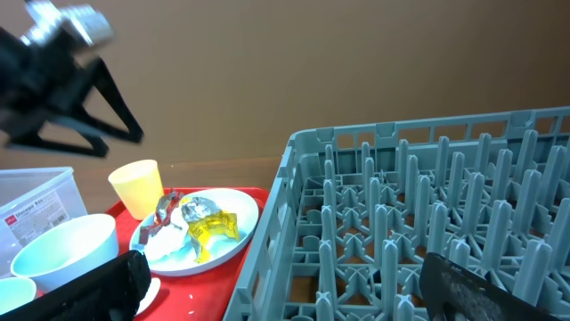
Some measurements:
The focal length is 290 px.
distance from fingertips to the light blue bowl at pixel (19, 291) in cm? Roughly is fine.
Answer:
About 37 centimeters
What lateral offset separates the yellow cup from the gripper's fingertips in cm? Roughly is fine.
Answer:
23 centimeters left
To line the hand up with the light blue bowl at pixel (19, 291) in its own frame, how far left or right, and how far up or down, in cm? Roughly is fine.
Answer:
29 centimeters left; 19 centimeters down
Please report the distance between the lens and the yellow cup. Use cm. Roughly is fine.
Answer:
About 44 centimeters
